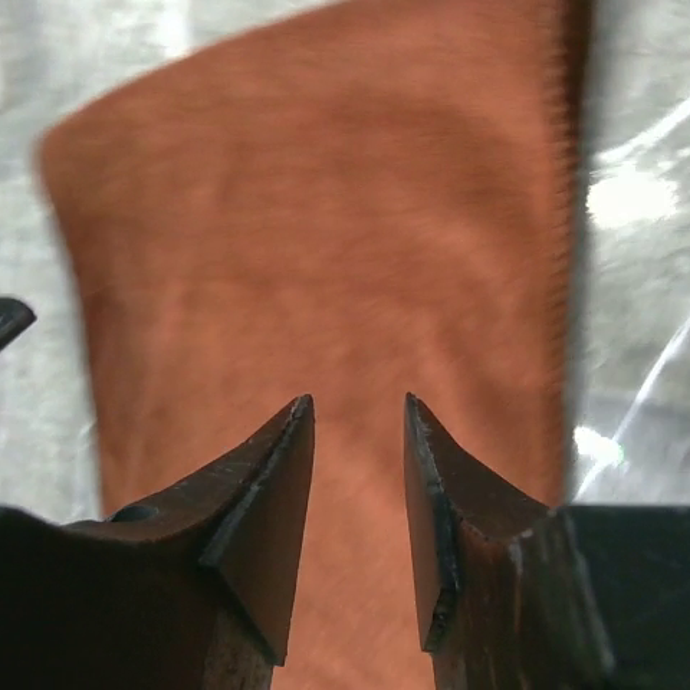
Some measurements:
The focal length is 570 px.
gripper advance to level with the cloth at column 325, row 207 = 3.9 in
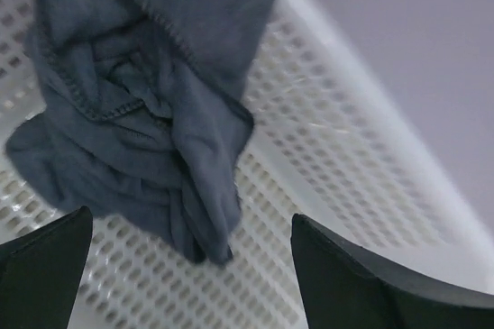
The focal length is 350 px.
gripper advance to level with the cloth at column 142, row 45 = 4.0 in
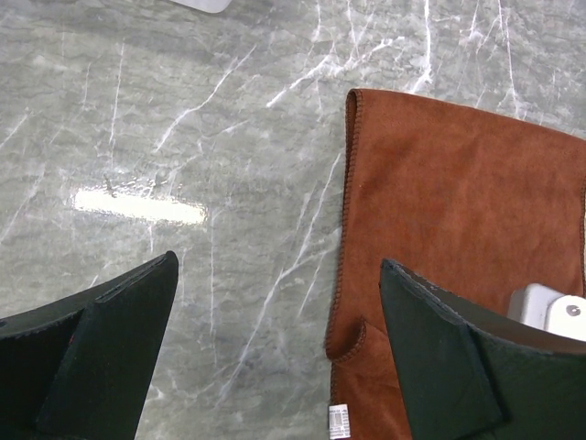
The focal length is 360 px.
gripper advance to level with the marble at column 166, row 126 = 6.4 in
